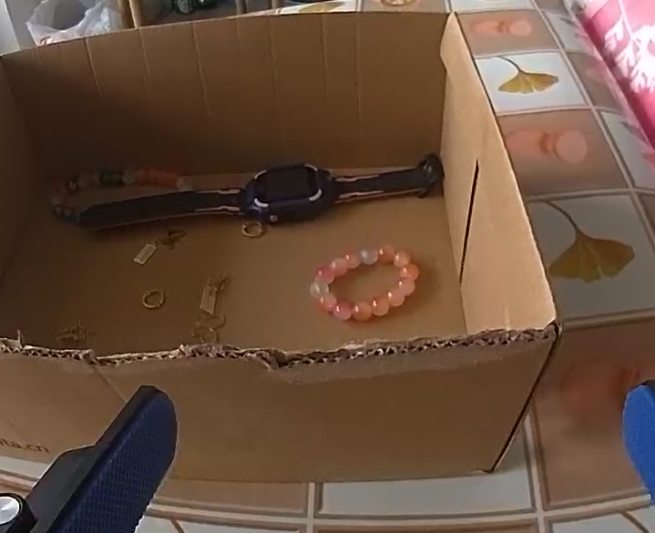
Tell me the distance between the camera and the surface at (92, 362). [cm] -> 15.7 centimeters.
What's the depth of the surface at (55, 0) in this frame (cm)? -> 139.9 centimeters.
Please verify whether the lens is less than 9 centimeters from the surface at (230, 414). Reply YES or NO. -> NO.
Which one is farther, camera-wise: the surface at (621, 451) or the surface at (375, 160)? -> The surface at (375, 160).
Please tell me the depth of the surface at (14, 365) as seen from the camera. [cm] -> 16.4 centimeters.
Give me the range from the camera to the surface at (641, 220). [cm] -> 30.7 centimeters.
